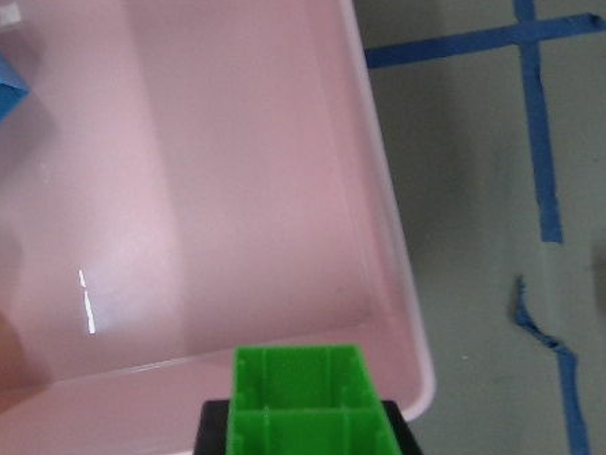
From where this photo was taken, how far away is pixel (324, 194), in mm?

Approx. 324 millimeters

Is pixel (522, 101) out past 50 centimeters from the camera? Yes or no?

No

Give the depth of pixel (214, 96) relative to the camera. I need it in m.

Approx. 0.319 meters

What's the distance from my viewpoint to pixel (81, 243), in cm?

Approx. 32.8 centimeters

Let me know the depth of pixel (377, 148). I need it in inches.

Approx. 8.9 inches

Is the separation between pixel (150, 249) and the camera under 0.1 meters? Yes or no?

No

